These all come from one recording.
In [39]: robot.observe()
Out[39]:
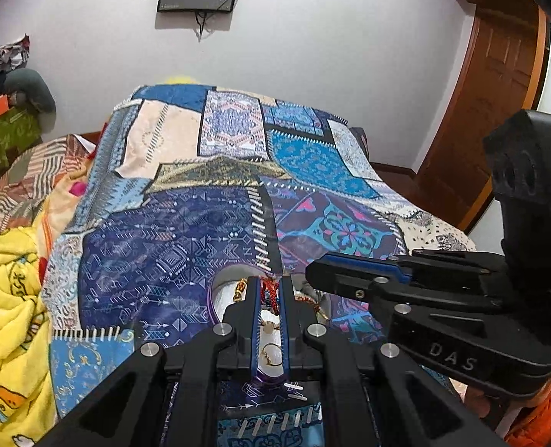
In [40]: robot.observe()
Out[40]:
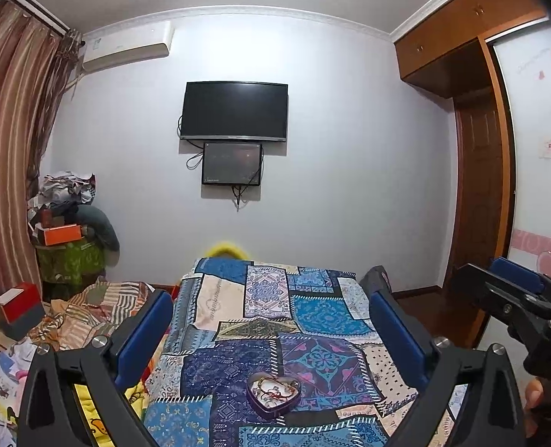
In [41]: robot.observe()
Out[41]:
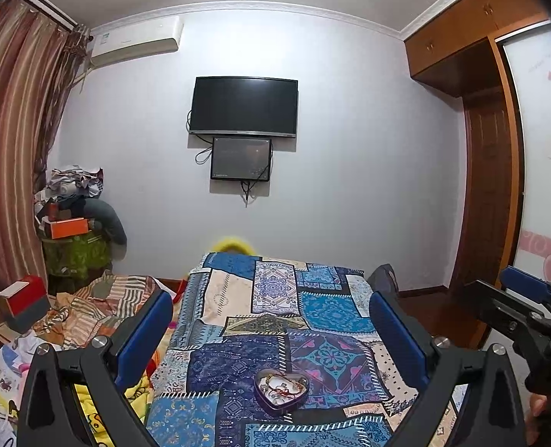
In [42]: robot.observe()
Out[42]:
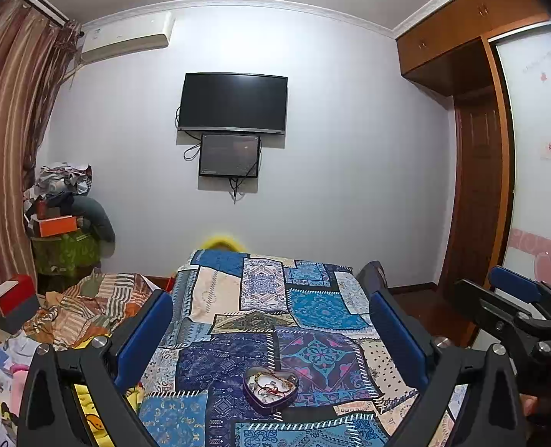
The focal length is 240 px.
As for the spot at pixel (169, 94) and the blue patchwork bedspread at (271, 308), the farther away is the spot at pixel (169, 94).
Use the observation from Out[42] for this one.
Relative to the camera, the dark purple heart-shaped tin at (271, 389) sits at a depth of 34cm.
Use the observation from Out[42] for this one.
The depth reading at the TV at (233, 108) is 143cm.
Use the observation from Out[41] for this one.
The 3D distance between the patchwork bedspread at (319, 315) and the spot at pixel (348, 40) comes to 205cm.
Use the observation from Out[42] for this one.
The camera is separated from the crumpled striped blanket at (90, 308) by 73cm.
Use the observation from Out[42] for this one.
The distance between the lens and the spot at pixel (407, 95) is 165cm.
